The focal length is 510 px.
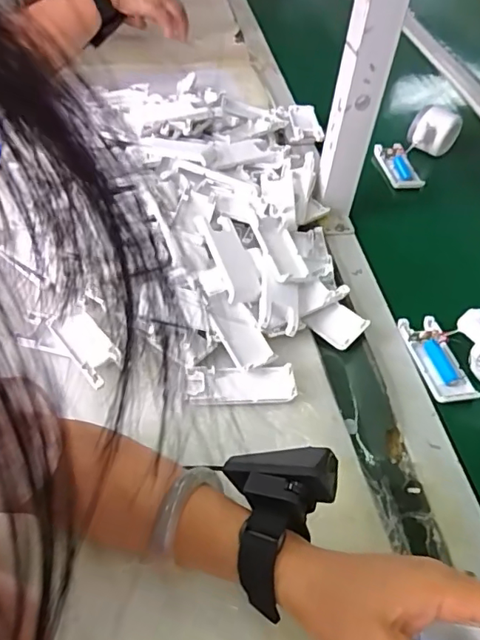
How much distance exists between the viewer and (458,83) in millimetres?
1034

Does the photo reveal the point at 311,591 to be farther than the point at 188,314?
No

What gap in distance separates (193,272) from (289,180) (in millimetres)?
212

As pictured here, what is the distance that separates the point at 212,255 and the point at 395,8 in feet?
0.916

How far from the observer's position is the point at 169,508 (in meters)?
0.323

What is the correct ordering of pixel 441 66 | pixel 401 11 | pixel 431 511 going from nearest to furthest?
pixel 431 511 → pixel 401 11 → pixel 441 66

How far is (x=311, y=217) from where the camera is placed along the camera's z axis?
0.655 m

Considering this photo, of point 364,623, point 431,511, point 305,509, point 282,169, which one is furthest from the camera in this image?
point 282,169

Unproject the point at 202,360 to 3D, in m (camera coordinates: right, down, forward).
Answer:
(-0.036, 0.039, 0.484)

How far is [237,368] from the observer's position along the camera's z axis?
483mm

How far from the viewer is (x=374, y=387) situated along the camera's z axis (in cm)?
48.7

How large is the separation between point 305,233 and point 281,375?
0.670 ft

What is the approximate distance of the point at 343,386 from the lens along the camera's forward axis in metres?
0.494

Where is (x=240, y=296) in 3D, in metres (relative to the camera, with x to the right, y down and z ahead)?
(-0.001, -0.022, 0.507)

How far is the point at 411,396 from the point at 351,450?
9.3 cm

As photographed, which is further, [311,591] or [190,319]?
[190,319]

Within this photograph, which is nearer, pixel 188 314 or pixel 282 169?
pixel 188 314

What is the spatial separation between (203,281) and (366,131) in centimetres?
25.2

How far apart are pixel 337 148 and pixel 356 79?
0.233 feet

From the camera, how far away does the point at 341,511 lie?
16.00 inches

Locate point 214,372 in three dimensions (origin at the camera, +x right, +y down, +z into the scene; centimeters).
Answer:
(-2.5, 5.1, 48.0)

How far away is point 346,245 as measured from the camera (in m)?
0.652

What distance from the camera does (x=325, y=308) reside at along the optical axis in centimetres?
53.5
